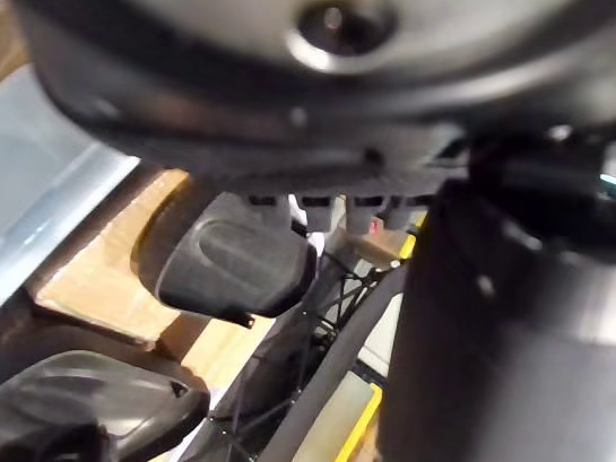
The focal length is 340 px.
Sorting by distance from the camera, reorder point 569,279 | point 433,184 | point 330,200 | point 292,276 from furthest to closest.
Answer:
1. point 292,276
2. point 330,200
3. point 433,184
4. point 569,279

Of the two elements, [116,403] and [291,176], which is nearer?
[291,176]

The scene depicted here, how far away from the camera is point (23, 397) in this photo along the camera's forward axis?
287 mm

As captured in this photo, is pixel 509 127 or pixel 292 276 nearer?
pixel 509 127

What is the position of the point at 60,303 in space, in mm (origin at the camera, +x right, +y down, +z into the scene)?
(-215, 64, 314)

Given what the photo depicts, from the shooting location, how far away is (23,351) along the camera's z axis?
280 mm

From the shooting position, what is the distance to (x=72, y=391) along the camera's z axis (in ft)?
1.041

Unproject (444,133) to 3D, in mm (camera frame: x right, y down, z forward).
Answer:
(20, -14, 49)

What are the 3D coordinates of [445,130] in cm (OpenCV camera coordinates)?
(2.0, -1.5, 4.8)

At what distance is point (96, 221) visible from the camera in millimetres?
309

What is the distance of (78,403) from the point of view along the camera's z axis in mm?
329

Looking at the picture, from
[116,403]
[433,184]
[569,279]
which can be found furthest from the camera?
[116,403]

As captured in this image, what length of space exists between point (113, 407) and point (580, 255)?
17.10 inches

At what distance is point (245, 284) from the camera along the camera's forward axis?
454mm

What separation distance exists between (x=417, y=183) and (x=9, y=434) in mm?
404

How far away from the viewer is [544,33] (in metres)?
0.039

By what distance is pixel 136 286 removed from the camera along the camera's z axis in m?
0.354

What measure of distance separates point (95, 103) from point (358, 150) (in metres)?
0.040

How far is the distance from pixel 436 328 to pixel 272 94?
42 mm

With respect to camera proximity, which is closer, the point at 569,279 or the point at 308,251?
the point at 569,279

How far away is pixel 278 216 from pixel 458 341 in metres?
0.078

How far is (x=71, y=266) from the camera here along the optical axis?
311 millimetres

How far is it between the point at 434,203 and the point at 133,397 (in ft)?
1.355
